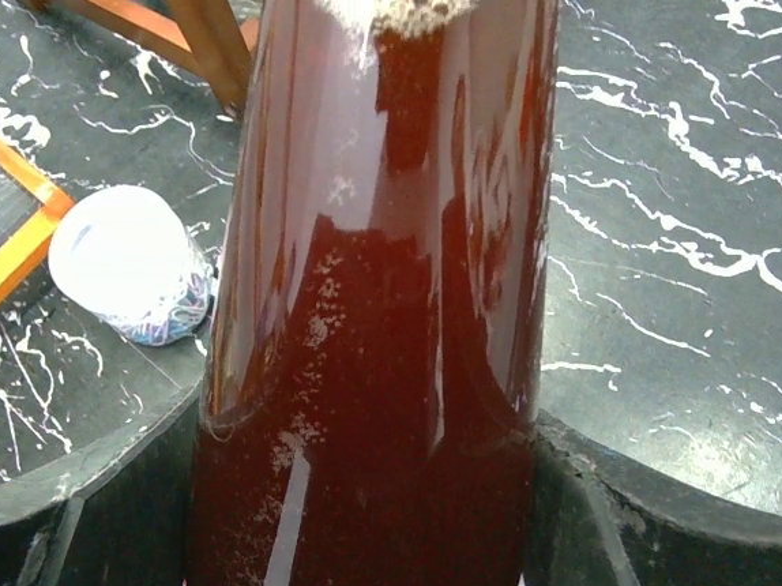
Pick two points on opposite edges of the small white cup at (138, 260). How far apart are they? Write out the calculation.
Actual size ~ 5.7 cm
Endpoints: (99, 317), (173, 211)
Size in pixels = sqrt((173 - 99)**2 + (317 - 211)**2) = 129 px
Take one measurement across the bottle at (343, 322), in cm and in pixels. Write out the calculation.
Actual size ~ 5.4 cm
Endpoints: (216, 314), (539, 336)
Size in pixels = sqrt((539 - 216)**2 + (336 - 314)**2) = 324 px
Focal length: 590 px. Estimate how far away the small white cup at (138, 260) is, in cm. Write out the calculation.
Depth = focal length * actual size / size in pixels = 590 * 5.7 / 129 = 26.1 cm
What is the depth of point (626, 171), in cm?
29.4
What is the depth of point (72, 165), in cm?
34.8
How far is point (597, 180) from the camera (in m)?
0.294
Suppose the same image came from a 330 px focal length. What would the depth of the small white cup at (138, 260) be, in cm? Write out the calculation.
Depth = focal length * actual size / size in pixels = 330 * 5.7 / 129 = 14.6 cm
